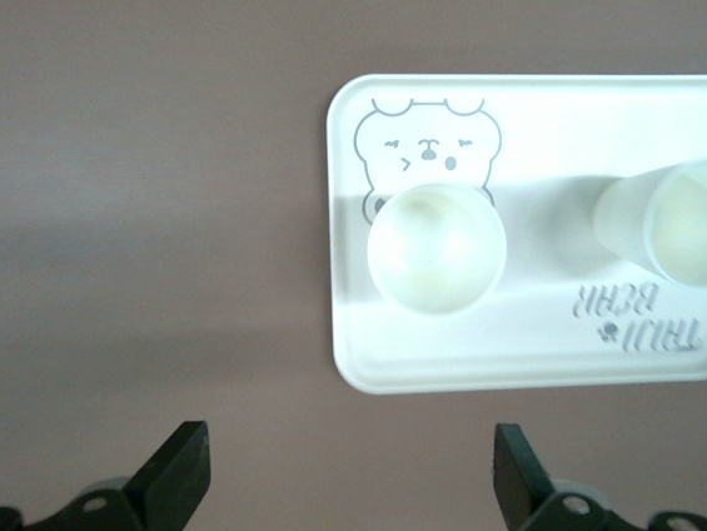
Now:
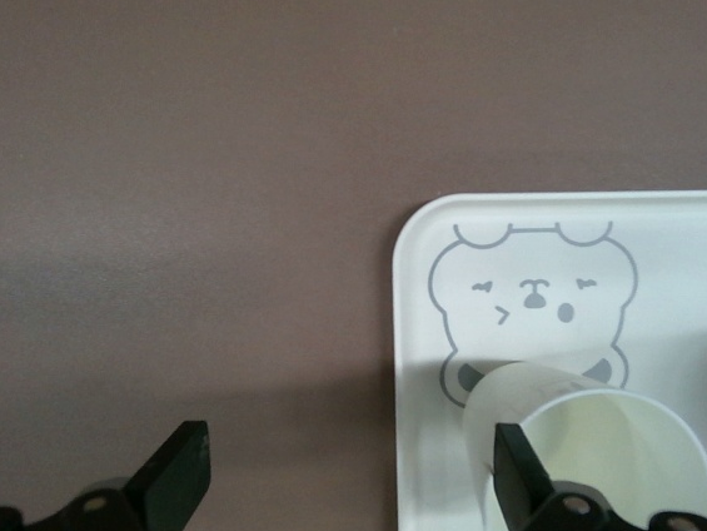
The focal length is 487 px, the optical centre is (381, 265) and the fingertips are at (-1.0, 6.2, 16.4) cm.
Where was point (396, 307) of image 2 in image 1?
[329, 155]
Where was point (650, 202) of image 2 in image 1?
[510, 83]
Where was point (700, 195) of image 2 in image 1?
[545, 79]
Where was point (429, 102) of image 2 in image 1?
[354, 6]
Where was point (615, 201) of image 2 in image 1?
[487, 82]
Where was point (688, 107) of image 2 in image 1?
[543, 13]
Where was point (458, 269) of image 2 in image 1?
[375, 131]
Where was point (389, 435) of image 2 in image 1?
[325, 246]
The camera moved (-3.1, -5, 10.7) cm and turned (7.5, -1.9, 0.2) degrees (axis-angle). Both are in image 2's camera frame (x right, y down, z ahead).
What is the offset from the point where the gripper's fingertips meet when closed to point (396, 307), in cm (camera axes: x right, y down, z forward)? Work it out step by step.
Match in image 1: (329, 155)
Lens distortion: small
Corrected for the turn = (329, 155) rotated by (-7.5, 1.9, -0.2) degrees = (346, 221)
Shift in y = 221 - 307 = -86 px
Pixels from centre = 221 - 265 = -44 px
Depth = (focal length × move down - pixels from centre × move ahead) / shift = (487 × (-5) - (-44) × 10.7) / (-86) = (-2435 - (-470.8)) / (-86) = -1964.2 / (-86) = 22.8 cm
Right of the camera = (x - centre x) × depth / focal length = (396 - 381) × 22.8 / 487 = 0.7 cm
Down from the camera = (y - centre y) × depth / focal length = (307 - 265) × 22.8 / 487 = 2.0 cm
Offset = (right, down, depth) - fingertips = (0.7, 2.0, 22.8) - (-1.0, 6.2, 16.4) = (1.7, -4.2, 6.4) cm
Would the fingertips close on that exact spot? no
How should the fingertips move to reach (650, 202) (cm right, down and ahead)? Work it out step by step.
Match in image 1: (510, 83)
Lens distortion: small
Corrected for the turn = (510, 83) rotated by (-7.5, 1.9, -0.2) degrees = (522, 151)
Shift in x = 522 - 650 = -128 px
Pixels from centre = 522 - 381 = 141 px
Depth = (focal length × move right - pixels from centre × move ahead) / shift = (487 × (-3.1) - 141 × 10.7) / (-128) = (-1509.7 - 1508.7) / (-128) = -3018.4 / (-128) = 23.6 cm
Right of the camera = (x - centre x) × depth / focal length = (650 - 381) × 23.6 / 487 = 13.0 cm
Down from the camera = (y - centre y) × depth / focal length = (202 - 265) × 23.6 / 487 = -3.1 cm
Offset = (right, down, depth) - fingertips = (13.0, -3.1, 23.6) - (-1.0, 6.2, 16.4) = (14.0, -9.3, 7.2) cm
Would the fingertips close on that exact spot? no
